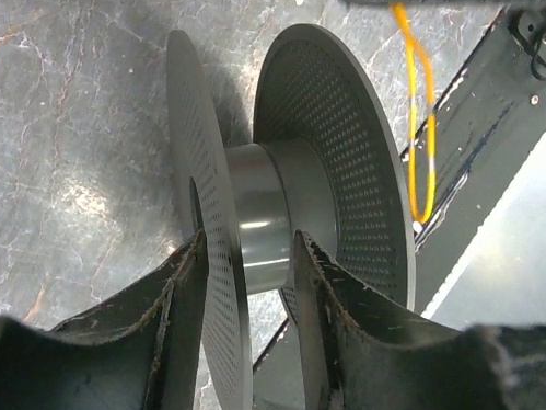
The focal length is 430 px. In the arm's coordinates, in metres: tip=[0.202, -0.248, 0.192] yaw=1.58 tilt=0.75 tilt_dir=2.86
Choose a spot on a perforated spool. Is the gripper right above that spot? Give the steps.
Perforated spool: pixel (315, 95)
Going straight down, the gripper lands at: (189, 175)
Offset right in the picture ≈ 0.044 m
Offset up in the picture ≈ 0.053 m
Picture right, in the arm's axes = (cos(yaw), sin(yaw)) = (cos(1.58), sin(1.58)) = (-0.009, 1.000)
Picture up, in the arm's axes = (-sin(yaw), cos(yaw)) = (-1.000, -0.009)
Move = offset right × picture right + offset up × picture up = 0.044 × (-0.009, 1.000) + 0.053 × (-1.000, -0.009) = (-0.053, 0.044) m
New position = tip + move = (0.202, -0.248) + (-0.053, 0.044) = (0.149, -0.204) m
Distance to move = √((-0.053)² + 0.044²) = 0.069 m
Lined up (within 0.02 m)? 0.069 ≥ 0.02, so no
